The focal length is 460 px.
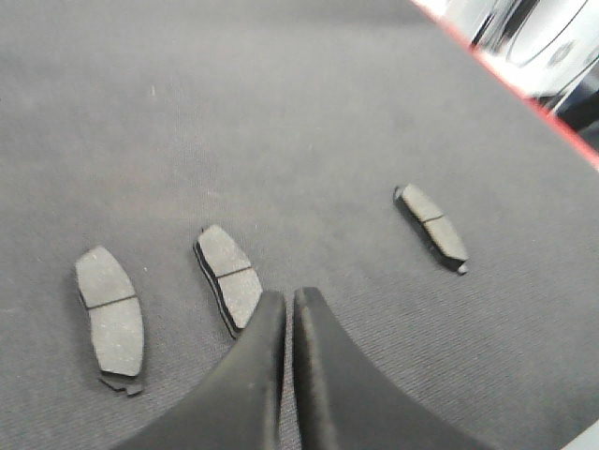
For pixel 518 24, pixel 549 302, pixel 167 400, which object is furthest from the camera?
pixel 518 24

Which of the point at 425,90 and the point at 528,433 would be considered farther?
the point at 425,90

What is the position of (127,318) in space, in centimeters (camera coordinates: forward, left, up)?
(31.8, 11.0, -7.7)

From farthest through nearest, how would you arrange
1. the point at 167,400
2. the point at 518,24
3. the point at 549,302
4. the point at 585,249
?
the point at 518,24 → the point at 585,249 → the point at 549,302 → the point at 167,400

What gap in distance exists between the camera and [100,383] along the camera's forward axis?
0.979ft

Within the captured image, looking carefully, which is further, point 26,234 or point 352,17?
point 352,17

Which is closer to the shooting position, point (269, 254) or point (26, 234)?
point (26, 234)

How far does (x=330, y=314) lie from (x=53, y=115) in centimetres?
42.0

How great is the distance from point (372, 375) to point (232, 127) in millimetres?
448

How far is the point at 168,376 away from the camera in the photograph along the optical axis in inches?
12.36

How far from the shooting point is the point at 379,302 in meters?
0.407

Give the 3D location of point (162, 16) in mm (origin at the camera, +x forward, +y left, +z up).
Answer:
(618, 168, 251)

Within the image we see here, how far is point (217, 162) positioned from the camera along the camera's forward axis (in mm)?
463

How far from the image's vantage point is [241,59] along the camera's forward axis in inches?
23.85

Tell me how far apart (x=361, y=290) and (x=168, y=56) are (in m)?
0.362

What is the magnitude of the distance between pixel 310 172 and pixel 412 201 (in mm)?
113

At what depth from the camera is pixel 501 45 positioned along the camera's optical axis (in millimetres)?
1604

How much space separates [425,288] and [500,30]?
57.16 inches

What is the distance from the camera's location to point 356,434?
0.062m

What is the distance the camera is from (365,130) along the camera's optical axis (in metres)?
0.581

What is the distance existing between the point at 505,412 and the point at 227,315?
0.237 meters

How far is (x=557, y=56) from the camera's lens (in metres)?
1.619

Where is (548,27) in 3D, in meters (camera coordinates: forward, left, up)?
(1.505, -0.843, 0.575)
